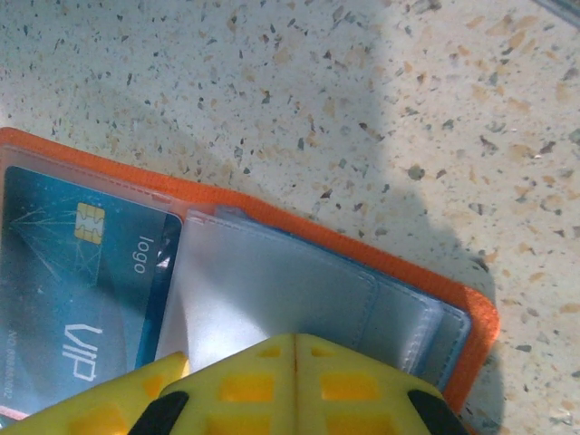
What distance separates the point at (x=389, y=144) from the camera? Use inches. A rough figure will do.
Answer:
Roughly 3 in.
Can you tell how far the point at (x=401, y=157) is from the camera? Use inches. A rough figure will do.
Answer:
Roughly 3 in.
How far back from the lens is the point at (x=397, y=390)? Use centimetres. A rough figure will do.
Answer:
Roughly 6 cm.
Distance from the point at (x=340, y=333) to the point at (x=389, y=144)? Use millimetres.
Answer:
Roughly 48 mm.
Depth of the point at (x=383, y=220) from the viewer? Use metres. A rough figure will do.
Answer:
Roughly 0.09 m.
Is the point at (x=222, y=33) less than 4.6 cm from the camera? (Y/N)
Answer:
N.
